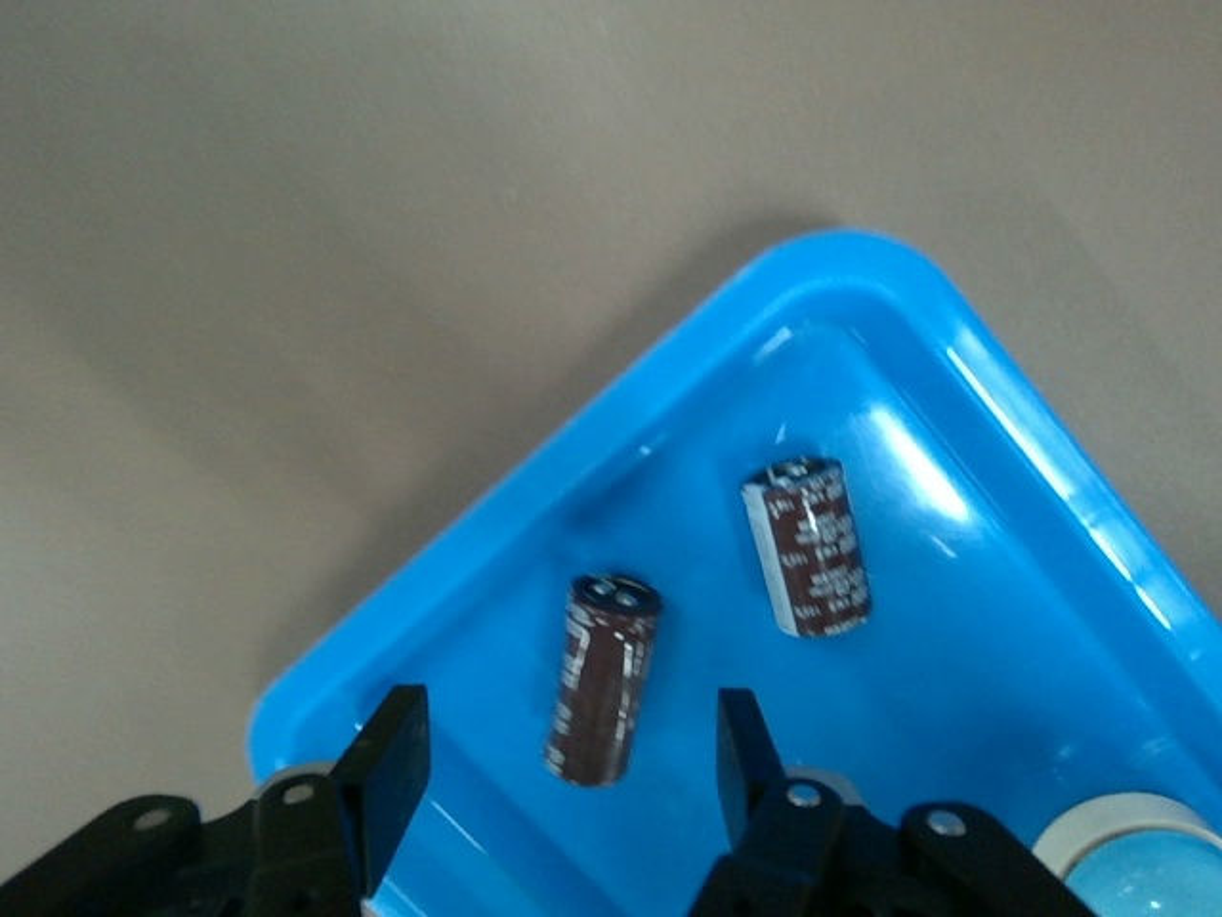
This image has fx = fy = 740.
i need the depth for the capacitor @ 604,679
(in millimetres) The capacitor @ 604,679 sits about 223 millimetres away.
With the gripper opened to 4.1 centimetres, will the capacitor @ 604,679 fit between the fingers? Yes
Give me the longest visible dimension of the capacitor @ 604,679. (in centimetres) My estimate is 6.6 centimetres.
